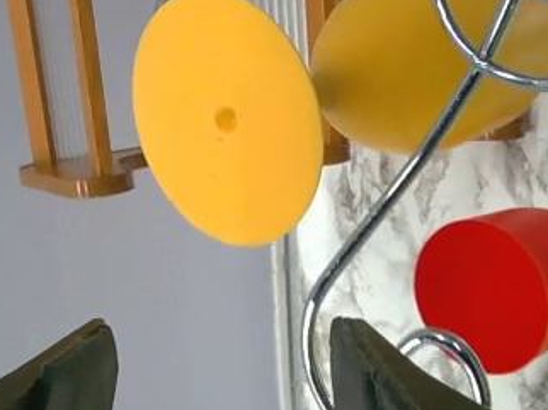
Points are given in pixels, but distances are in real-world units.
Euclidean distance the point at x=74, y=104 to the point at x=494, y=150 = 30.7cm
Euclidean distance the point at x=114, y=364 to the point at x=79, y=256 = 48.0cm
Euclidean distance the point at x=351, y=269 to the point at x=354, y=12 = 43.9cm
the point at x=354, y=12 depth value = 23.9cm
